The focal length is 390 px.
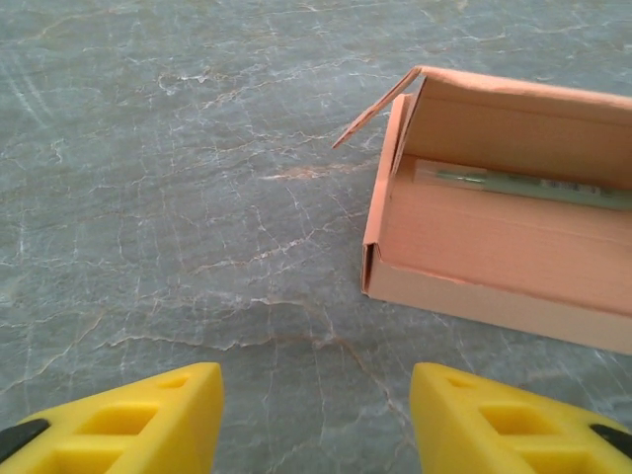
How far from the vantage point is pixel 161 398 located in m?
0.073

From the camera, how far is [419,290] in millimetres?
165

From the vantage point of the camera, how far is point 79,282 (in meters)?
0.188

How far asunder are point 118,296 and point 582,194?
0.802ft

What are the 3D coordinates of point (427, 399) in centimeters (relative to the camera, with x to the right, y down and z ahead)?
(2.5, 3.5, 8.3)

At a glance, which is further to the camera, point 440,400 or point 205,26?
point 205,26

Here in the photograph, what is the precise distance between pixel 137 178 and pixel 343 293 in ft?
0.459

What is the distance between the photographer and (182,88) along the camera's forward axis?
28.1 centimetres

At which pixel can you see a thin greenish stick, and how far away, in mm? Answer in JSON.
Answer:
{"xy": [523, 187], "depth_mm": 211}

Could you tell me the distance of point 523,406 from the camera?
0.070 metres

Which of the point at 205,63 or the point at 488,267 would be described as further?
the point at 205,63

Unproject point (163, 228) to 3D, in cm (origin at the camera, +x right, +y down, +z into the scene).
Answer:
(-7.9, -0.5, 20.7)

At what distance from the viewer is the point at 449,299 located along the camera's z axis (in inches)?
6.50

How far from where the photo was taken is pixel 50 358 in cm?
16.7

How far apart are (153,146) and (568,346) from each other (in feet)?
0.817

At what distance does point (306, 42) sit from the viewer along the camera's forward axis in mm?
316

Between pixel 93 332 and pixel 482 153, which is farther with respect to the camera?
pixel 482 153

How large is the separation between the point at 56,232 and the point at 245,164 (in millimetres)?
109
